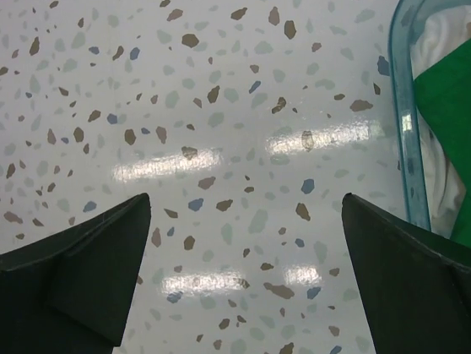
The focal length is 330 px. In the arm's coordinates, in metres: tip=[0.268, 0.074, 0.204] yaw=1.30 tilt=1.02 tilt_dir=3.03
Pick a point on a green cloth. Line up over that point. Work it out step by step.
Green cloth: at (463, 94)
Going straight down, the gripper lands at: (296, 204)
Offset right in the image ≈ 0.129 m
Offset up in the image ≈ 0.075 m
Image right, in the arm's axes = (cos(yaw), sin(yaw)) = (cos(1.30), sin(1.30)) = (0.267, 0.964)
Image up, in the arm's axes = (-sin(yaw), cos(yaw)) = (-0.964, 0.267)
Move = offset right × image right + offset up × image up = 0.129 × (0.267, 0.964) + 0.075 × (-0.964, 0.267) = (-0.038, 0.144) m
New position = tip + move = (0.268, 0.074) + (-0.038, 0.144) = (0.230, 0.218) m
Length of the move = √((-0.038)² + 0.144²) = 0.149 m
Lined up already (within 0.02 m)? 0.149 ≥ 0.02, so no
